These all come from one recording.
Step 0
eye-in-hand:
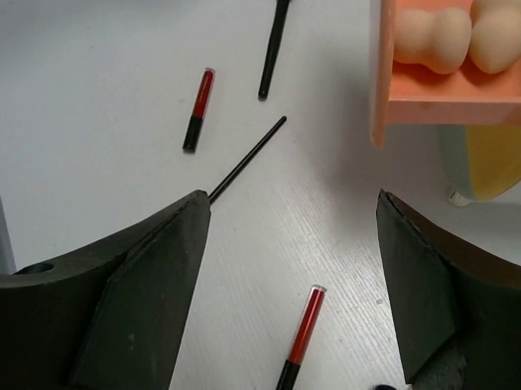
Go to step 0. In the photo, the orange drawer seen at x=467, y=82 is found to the right of the gripper.
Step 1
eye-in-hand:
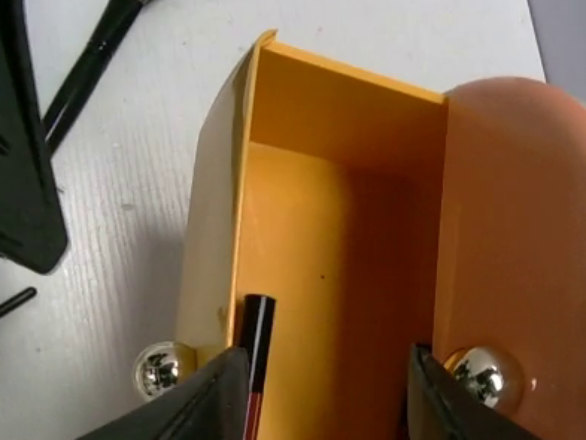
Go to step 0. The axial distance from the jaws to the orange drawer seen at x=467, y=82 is 0.108 m.
